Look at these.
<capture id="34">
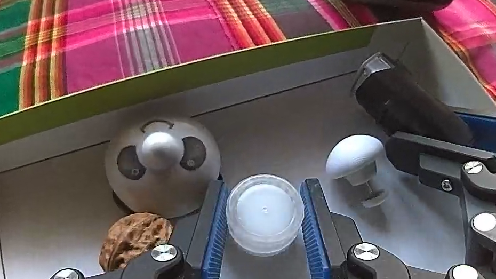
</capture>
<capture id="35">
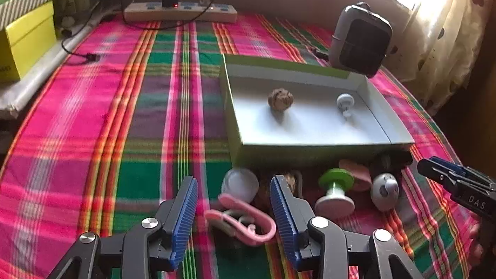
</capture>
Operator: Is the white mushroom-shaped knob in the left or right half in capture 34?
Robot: Left
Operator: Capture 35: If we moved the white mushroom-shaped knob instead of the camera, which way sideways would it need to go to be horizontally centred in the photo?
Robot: Left
